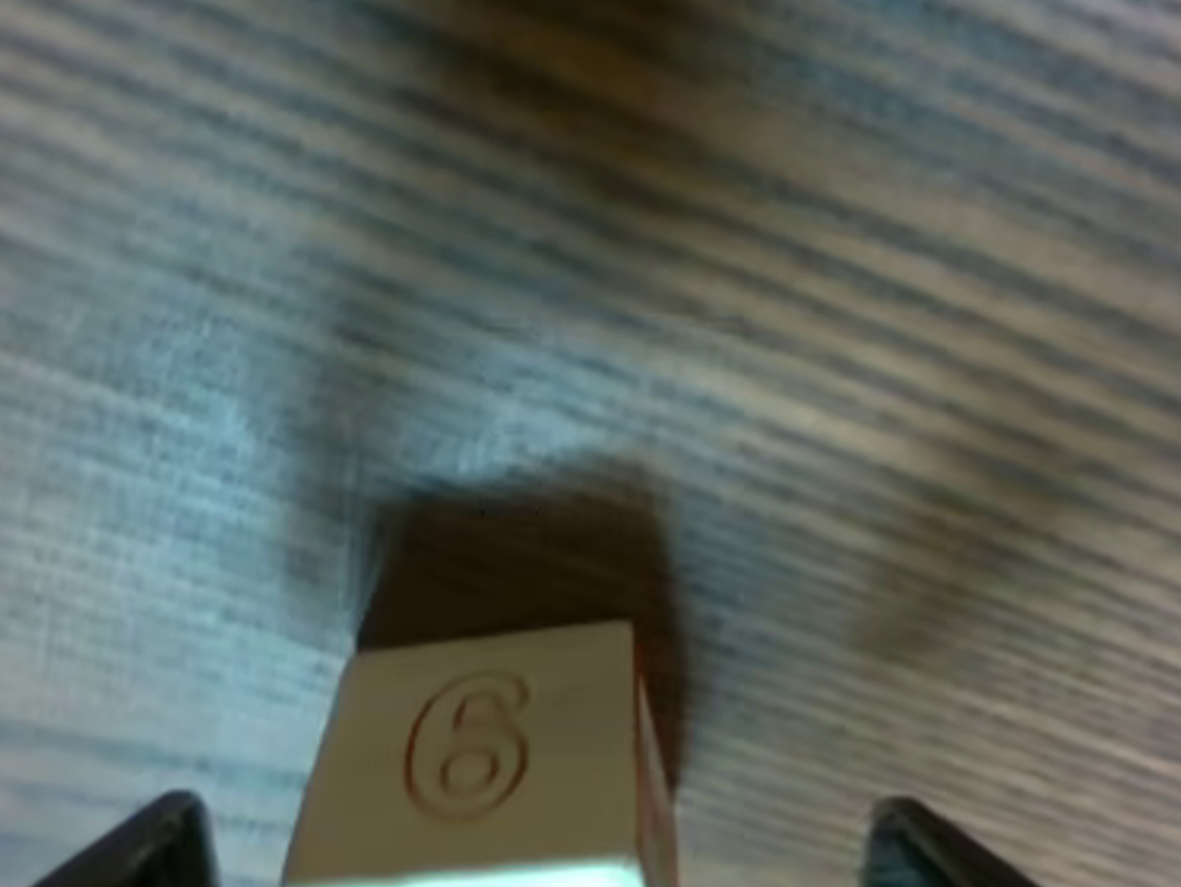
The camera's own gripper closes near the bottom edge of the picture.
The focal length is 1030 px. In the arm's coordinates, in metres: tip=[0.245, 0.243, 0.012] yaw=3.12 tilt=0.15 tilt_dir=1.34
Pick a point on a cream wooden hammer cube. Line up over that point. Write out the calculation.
Cream wooden hammer cube: pixel (482, 853)
Spot straight below the gripper: (530, 851)
Error right in the image ≈ -0.003 m
Error up in the image ≈ 0.010 m
Image right, in the arm's axes = (cos(yaw), sin(yaw)) = (cos(3.12), sin(3.12)) = (-1.000, 0.022)
Image up, in the arm's axes = (-sin(yaw), cos(yaw)) = (-0.022, -1.000)
Move = error right × image right + error up × image up = -0.003 × (-1.000, 0.022) + 0.010 × (-0.022, -1.000) = (0.003, -0.010) m
New position = tip + move = (0.245, 0.243) + (0.003, -0.010) = (0.248, 0.233) m
Distance to move = √(0.003² + (-0.010)²) = 0.010 m
Lined up before moving (within 0.02 m)? 0.010 < 0.02, so yes
